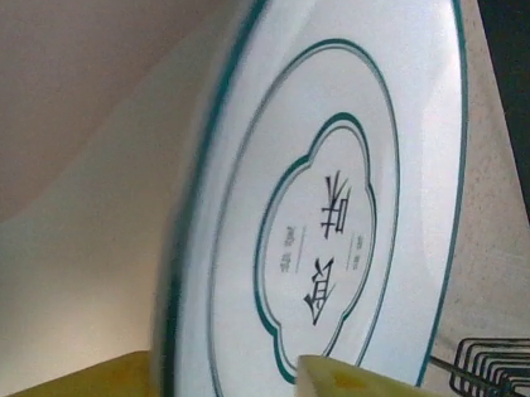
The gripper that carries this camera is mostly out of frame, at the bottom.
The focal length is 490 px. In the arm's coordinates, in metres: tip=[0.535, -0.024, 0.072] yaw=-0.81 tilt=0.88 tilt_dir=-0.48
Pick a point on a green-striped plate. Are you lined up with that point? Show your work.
Green-striped plate: pixel (348, 214)
Spot straight below the gripper: (93, 310)
Gap right in the picture ≈ 0.116 m
Gap up in the picture ≈ 0.004 m
Picture right, in the arm's axes = (cos(yaw), sin(yaw)) = (cos(-0.81), sin(-0.81)) = (0.689, -0.724)
Picture up, in the arm's axes = (-sin(yaw), cos(yaw)) = (0.724, 0.689)
Move = gap right × picture right + gap up × picture up = 0.116 × (0.689, -0.724) + 0.004 × (0.724, 0.689) = (0.083, -0.081) m
New position = tip + move = (0.535, -0.024) + (0.083, -0.081) = (0.618, -0.105) m
Distance to move = √(0.083² + (-0.081)²) = 0.116 m
Lined up (within 0.02 m)? 0.116 ≥ 0.02, so no
